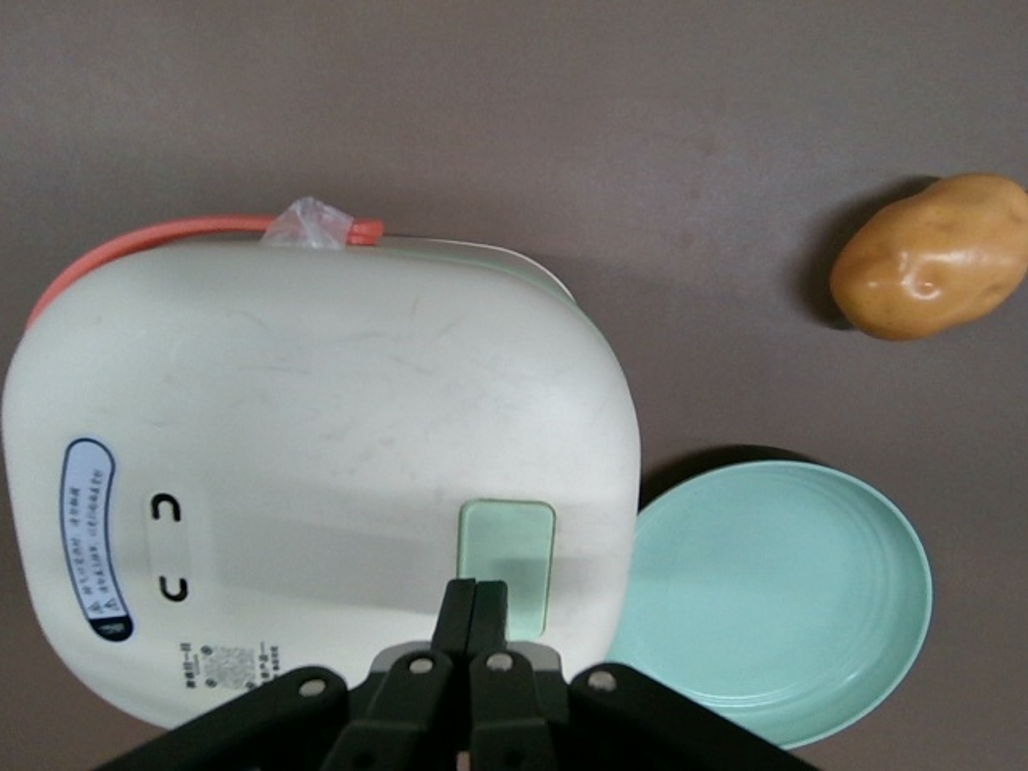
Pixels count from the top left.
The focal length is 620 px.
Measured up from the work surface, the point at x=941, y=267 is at 55 millimeters.
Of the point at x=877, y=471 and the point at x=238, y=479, the point at x=877, y=471 is lower.
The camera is 338 millimeters above the work surface.
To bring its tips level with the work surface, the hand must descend 203 millimeters.
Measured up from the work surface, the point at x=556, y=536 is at 185 millimeters.
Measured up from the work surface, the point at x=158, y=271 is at 175 millimeters.
